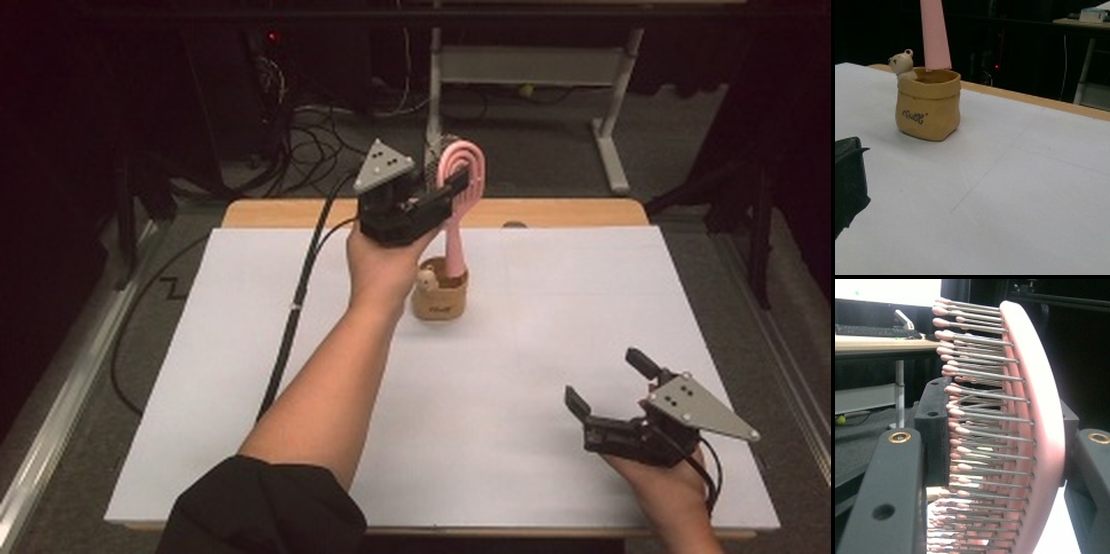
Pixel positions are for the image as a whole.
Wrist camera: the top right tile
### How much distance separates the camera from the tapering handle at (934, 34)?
Relative to the camera, the tapering handle at (934, 34) sits at a depth of 28.5 cm.

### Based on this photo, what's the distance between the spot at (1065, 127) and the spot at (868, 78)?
The segment joining the spot at (1065, 127) and the spot at (868, 78) has a length of 41.1 cm.

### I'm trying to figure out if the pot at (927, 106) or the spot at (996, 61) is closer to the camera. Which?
Of the pot at (927, 106) and the spot at (996, 61), the shallower in depth is the pot at (927, 106).

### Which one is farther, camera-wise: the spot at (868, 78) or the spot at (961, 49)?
Of the two, the spot at (868, 78) and the spot at (961, 49), the farther is the spot at (961, 49).

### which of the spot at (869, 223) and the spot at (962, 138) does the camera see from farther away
In this photo, of the spot at (869, 223) and the spot at (962, 138), the more distant one is the spot at (962, 138).

